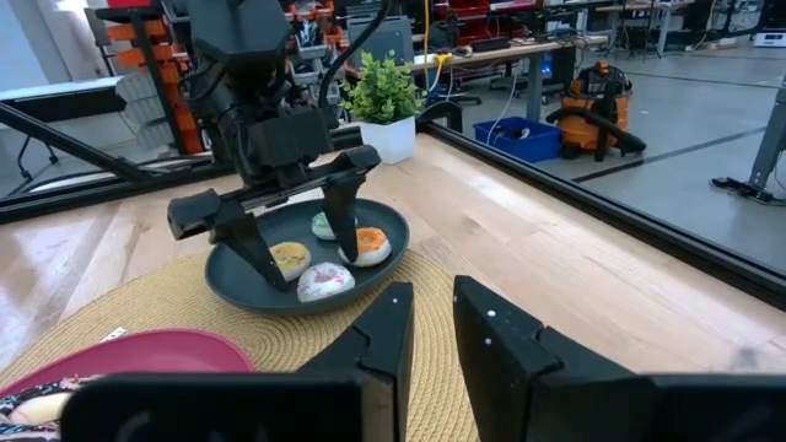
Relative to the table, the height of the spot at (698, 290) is 0.0 in.
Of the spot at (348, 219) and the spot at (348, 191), the spot at (348, 191) is higher.
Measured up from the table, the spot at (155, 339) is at 0.6 in.
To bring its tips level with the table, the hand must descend 5.7 in.
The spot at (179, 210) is 4.1 in above the table.
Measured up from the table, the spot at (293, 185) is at 3.7 in.
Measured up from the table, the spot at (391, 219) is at 0.8 in.
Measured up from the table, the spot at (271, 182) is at 3.8 in.
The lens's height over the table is 8.3 in.
